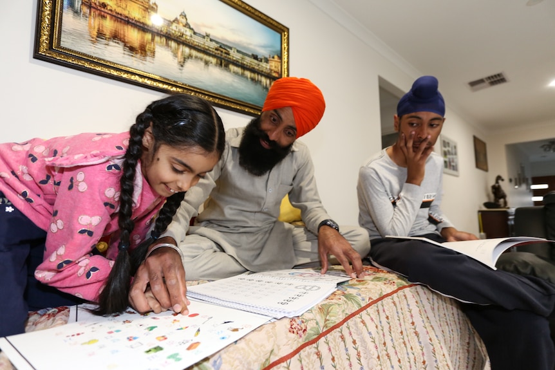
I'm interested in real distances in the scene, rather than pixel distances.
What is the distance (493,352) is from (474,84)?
11.9 feet

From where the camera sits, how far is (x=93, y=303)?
659 mm

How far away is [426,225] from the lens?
1.35 metres

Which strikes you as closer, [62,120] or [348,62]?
[62,120]

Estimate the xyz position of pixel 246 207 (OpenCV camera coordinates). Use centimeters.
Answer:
(-12, 9, 118)

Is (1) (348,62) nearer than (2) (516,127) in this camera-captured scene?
Yes

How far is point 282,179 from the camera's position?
125 cm

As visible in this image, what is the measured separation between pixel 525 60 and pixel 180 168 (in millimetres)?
3785

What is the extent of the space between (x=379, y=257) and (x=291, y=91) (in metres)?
0.68

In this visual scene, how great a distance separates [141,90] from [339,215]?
4.84 ft

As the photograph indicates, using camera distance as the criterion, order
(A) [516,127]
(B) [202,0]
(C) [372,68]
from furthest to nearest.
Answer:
(A) [516,127], (C) [372,68], (B) [202,0]

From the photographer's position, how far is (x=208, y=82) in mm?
1458

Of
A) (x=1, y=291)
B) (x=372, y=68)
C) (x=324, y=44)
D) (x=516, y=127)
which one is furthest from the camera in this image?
(x=516, y=127)

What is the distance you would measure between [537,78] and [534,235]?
294 centimetres

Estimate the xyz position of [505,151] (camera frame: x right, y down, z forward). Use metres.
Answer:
(3.97, -0.58, 5.34)

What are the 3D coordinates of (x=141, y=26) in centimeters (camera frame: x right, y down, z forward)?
(-54, -64, 122)

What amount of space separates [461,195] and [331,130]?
301 centimetres

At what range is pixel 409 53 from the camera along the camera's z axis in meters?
2.93

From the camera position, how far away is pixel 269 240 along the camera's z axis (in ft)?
3.85

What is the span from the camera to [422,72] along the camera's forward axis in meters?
3.34

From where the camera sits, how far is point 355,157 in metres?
2.37

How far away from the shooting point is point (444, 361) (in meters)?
0.78

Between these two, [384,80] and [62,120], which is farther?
[384,80]
